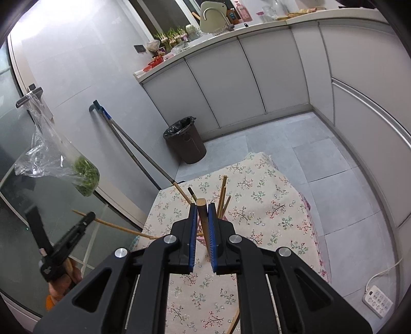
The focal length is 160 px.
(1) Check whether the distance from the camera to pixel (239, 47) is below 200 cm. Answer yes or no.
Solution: Yes
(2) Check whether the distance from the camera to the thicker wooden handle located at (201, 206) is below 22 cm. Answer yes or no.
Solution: Yes
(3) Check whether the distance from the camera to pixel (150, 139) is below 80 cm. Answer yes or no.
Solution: No
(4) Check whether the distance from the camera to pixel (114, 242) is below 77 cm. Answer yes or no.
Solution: Yes
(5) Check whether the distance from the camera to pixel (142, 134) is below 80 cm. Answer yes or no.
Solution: No
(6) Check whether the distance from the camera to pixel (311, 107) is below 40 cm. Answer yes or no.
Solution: No
